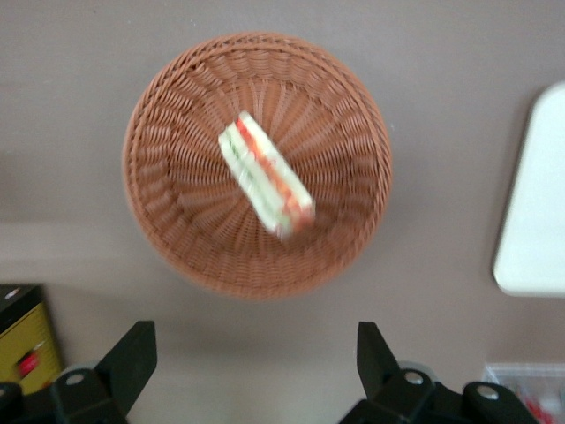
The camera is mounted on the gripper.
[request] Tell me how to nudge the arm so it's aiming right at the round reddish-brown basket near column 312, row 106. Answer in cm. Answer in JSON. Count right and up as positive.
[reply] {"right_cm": 5, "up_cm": 14}
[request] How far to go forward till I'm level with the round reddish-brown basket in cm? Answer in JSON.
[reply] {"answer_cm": 26}
